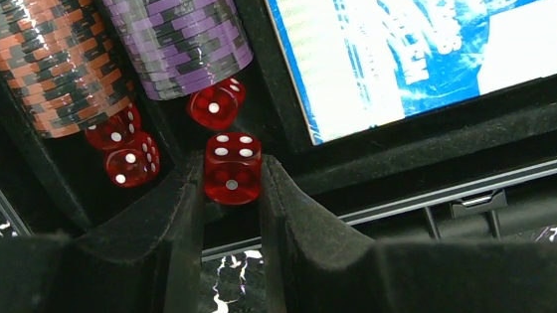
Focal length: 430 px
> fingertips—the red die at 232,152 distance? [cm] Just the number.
1.2
